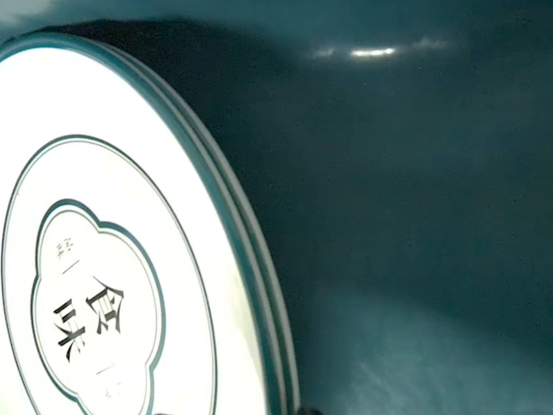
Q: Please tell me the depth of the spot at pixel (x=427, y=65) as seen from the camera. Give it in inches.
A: 4.3 in
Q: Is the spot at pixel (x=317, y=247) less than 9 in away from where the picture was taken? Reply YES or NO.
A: YES
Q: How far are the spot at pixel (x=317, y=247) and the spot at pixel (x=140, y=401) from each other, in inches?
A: 3.4 in
